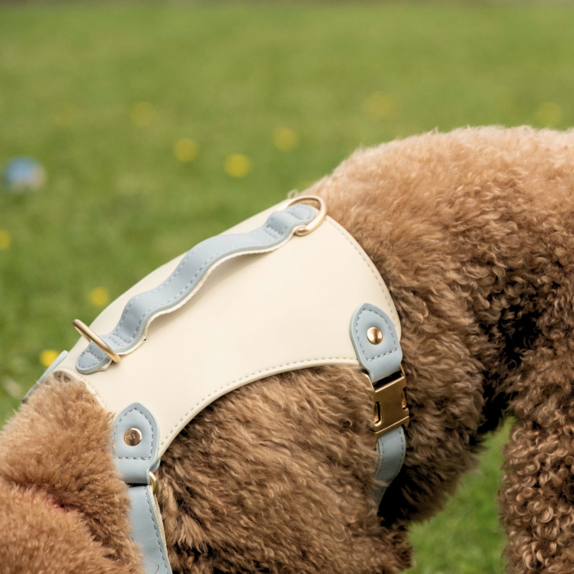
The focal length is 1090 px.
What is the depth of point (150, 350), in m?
0.705
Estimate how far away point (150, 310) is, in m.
0.706
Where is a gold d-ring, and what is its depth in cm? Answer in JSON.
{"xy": [96, 340], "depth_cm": 70.1}
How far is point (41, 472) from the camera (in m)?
0.676
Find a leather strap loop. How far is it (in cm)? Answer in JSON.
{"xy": [191, 282], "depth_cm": 71.4}
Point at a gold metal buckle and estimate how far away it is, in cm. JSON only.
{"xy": [389, 403], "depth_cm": 71.9}
